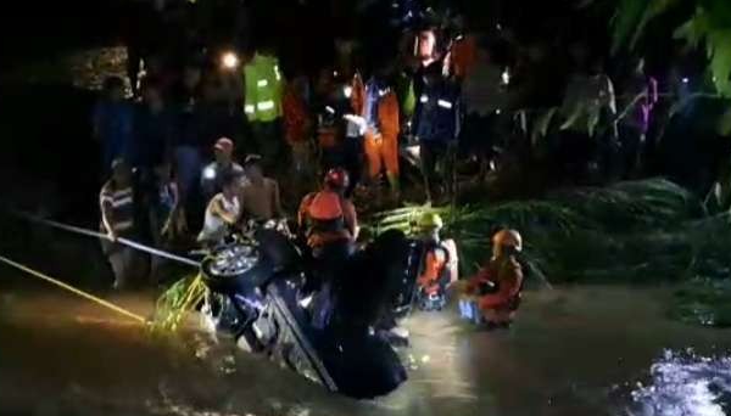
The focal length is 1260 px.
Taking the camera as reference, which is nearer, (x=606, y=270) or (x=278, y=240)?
(x=278, y=240)

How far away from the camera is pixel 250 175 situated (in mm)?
9915

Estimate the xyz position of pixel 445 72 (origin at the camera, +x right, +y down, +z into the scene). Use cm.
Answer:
(78, -133, 1234)

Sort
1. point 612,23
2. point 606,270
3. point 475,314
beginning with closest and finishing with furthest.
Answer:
point 612,23
point 475,314
point 606,270

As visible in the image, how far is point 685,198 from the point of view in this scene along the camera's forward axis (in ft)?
39.2

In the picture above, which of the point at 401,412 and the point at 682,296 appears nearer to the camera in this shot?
the point at 401,412

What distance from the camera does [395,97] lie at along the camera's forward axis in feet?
42.3

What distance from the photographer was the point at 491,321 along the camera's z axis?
899 cm

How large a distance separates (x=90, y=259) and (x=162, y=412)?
4.24 meters

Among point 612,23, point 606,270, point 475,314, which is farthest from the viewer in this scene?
point 606,270

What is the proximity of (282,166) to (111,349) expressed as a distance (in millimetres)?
5300

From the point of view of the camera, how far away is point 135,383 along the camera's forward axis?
25.5ft

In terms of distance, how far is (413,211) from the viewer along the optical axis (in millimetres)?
11220

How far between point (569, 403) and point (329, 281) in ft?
5.18

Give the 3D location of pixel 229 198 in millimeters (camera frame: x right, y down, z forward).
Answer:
(-1053, -71, 9741)

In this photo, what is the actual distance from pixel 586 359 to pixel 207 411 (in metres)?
2.57

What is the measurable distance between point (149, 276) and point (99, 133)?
204cm

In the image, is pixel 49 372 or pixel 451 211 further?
pixel 451 211

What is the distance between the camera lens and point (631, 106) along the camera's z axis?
12.2m

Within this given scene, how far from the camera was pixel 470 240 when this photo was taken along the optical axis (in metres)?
10.7

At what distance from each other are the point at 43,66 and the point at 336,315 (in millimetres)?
13165

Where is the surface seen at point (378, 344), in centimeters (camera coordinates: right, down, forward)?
(8, 82, 756)

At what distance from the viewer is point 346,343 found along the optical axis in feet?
24.3
